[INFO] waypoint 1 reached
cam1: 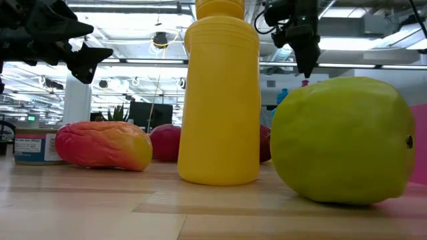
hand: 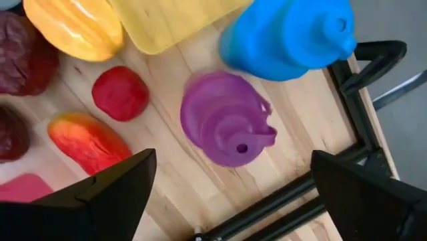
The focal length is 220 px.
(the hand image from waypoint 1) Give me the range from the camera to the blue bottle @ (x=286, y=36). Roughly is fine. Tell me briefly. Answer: 129 millimetres from the camera.
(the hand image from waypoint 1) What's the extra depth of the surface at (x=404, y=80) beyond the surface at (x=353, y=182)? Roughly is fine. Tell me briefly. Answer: It's 1180 millimetres deeper.
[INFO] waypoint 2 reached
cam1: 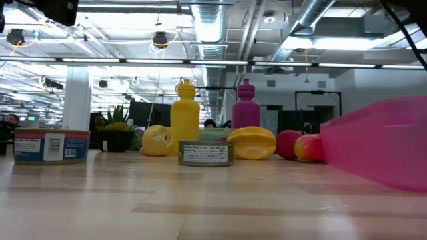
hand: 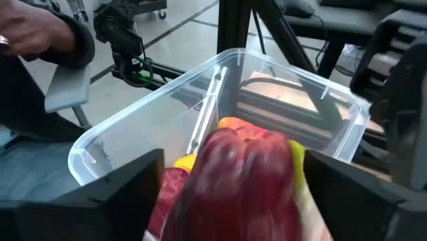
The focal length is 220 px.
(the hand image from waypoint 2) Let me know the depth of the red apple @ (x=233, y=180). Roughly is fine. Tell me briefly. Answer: The red apple @ (x=233, y=180) sits about 110 millimetres away.
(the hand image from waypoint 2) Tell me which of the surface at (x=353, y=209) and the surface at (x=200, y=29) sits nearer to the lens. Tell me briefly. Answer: The surface at (x=353, y=209) is closer to the camera.
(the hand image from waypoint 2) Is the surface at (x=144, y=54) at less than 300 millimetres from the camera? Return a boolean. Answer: false
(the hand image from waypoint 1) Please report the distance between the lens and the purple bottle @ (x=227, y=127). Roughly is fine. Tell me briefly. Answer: The camera is 170 millimetres from the purple bottle @ (x=227, y=127).
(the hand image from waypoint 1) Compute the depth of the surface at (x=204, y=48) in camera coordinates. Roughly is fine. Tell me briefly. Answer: Estimated at 297 millimetres.
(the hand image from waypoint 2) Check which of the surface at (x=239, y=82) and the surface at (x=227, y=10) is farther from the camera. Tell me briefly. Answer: The surface at (x=239, y=82) is further away.
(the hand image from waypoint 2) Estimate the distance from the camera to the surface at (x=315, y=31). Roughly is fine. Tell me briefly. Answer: Somewhere near 615 millimetres.
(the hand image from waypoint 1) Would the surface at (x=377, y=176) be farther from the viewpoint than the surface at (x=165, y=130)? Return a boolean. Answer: false
